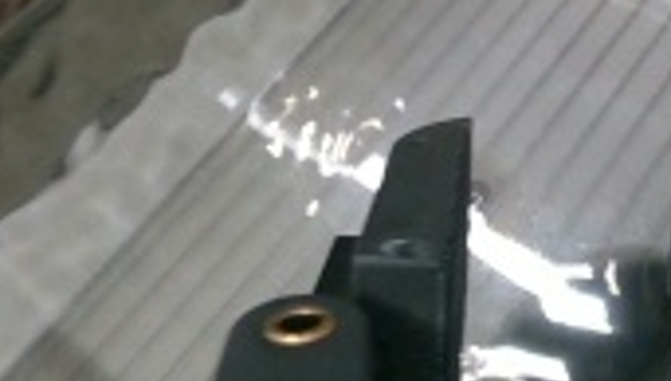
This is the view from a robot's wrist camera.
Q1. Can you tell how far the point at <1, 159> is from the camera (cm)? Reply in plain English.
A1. From the lens, the point at <1, 159> is about 20.8 centimetres away.

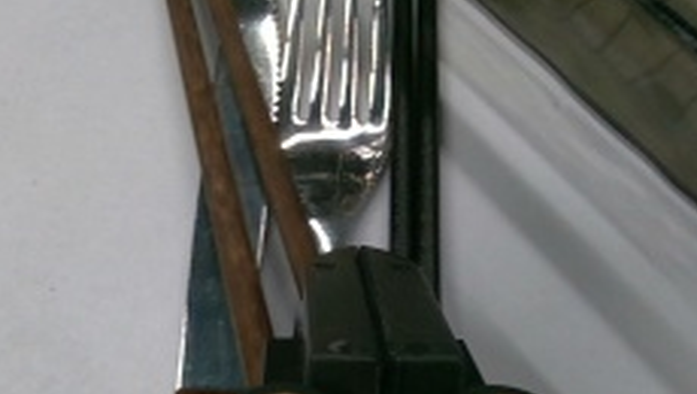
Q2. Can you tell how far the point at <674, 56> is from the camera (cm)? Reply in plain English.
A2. From the lens, the point at <674, 56> is about 11.8 centimetres away.

